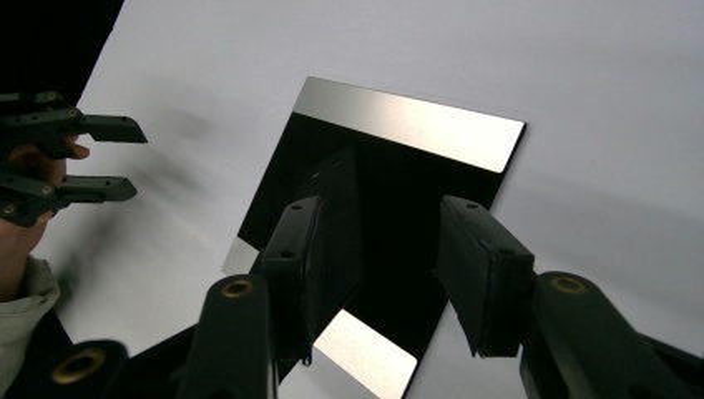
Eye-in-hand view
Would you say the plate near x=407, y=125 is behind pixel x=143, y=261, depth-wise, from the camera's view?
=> No.
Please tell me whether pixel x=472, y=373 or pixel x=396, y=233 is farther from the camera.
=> pixel x=396, y=233
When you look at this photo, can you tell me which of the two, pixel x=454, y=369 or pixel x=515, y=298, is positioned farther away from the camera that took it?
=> pixel x=454, y=369
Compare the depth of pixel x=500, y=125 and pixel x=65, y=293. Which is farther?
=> pixel x=65, y=293
